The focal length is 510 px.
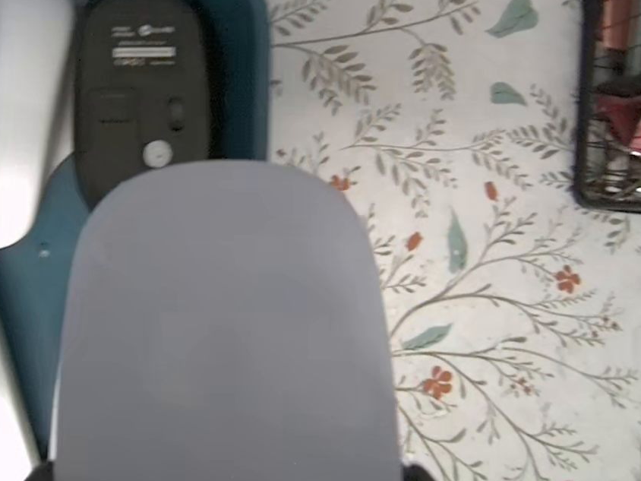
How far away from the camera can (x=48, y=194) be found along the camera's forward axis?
203mm

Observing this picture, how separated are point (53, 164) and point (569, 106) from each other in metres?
0.266

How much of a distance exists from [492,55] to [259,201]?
0.227 meters

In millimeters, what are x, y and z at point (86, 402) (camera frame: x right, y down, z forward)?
(-37, 24, 78)

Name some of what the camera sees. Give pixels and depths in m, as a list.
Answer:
- mouse (228, 354): 0.083 m
- table (633, 400): 0.321 m

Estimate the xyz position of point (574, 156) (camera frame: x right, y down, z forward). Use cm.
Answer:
(13.4, -4.4, 30.0)

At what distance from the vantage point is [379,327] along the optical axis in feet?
0.298

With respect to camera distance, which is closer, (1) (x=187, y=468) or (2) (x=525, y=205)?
(1) (x=187, y=468)

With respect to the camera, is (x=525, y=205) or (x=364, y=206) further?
(x=525, y=205)

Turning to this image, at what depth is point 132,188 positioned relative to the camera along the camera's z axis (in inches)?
3.54

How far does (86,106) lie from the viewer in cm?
18.2

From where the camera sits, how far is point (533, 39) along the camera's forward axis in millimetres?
287

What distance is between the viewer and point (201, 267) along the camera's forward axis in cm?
8.6

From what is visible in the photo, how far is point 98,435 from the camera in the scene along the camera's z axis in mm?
77

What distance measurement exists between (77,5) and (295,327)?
0.590ft

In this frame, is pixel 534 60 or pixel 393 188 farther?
pixel 534 60

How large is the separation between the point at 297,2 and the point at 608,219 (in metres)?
0.204

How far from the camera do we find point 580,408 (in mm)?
309
